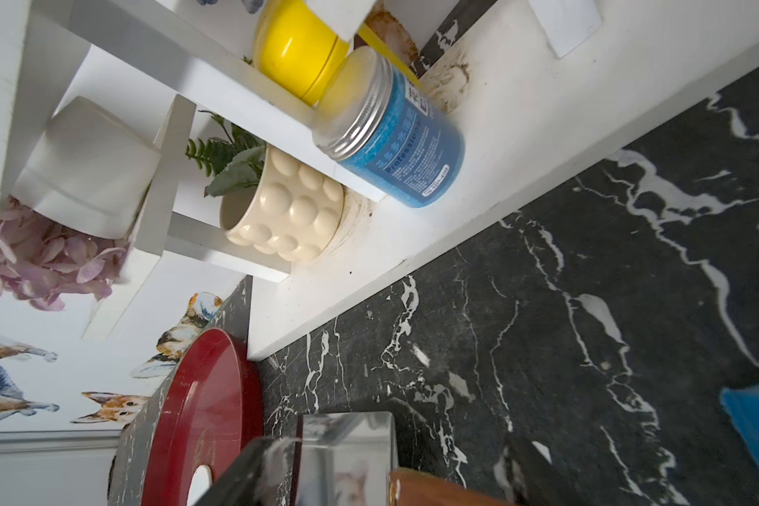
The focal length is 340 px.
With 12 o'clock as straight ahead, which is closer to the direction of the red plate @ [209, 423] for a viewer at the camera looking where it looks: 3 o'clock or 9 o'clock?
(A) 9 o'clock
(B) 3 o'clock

A

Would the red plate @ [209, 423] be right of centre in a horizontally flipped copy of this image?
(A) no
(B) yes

B

